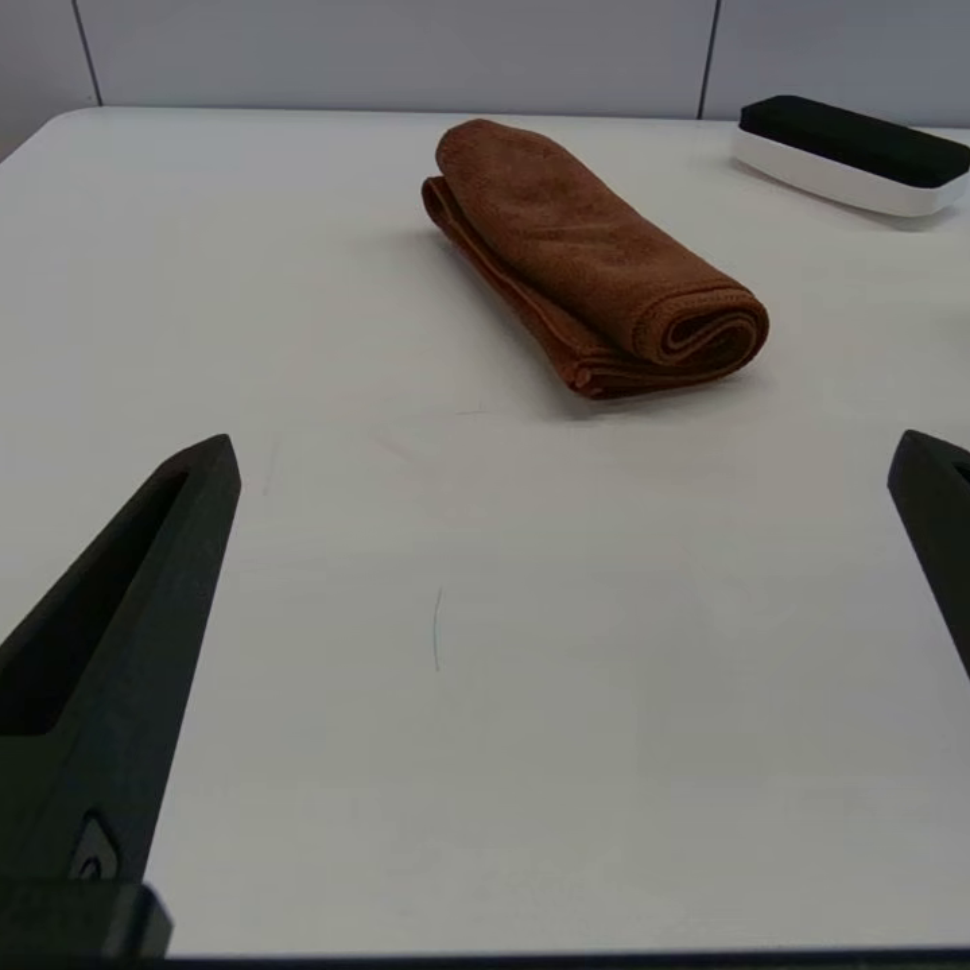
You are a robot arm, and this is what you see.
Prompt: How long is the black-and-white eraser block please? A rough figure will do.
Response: 0.14 m.

